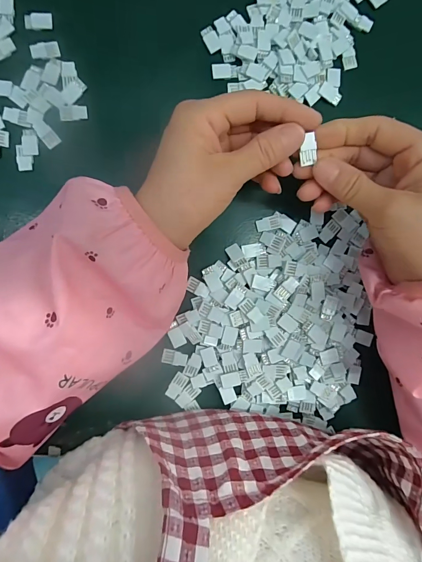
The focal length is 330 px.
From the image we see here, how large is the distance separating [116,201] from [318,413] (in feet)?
0.786

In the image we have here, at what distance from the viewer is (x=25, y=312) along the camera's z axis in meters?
0.192

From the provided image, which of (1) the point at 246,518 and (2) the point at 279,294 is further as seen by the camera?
(2) the point at 279,294

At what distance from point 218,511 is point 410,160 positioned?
22.6 centimetres

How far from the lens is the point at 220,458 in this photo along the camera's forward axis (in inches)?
8.60

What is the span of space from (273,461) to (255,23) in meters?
0.333

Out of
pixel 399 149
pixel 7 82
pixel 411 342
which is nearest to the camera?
pixel 399 149

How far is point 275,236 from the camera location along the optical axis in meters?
0.274

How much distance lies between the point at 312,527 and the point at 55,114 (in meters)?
0.339

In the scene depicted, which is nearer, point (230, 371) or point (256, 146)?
point (256, 146)

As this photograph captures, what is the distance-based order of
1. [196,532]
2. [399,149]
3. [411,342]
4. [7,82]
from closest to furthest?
[196,532] → [399,149] → [411,342] → [7,82]

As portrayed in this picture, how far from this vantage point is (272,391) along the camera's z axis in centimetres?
28.0

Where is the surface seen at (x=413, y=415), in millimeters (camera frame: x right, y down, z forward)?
(146, 97, 243)

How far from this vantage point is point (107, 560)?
0.534 feet

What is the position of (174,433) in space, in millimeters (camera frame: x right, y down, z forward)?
(-25, 105, 239)

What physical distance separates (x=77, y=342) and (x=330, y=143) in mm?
202

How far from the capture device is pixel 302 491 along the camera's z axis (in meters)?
0.231

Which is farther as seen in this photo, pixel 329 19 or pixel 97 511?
pixel 329 19

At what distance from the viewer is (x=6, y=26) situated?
254 mm

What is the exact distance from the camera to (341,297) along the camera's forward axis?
0.905ft

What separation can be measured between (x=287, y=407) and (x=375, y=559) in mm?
112

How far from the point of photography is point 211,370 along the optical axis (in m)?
0.280

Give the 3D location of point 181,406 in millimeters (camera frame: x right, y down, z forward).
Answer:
(-24, 102, 282)
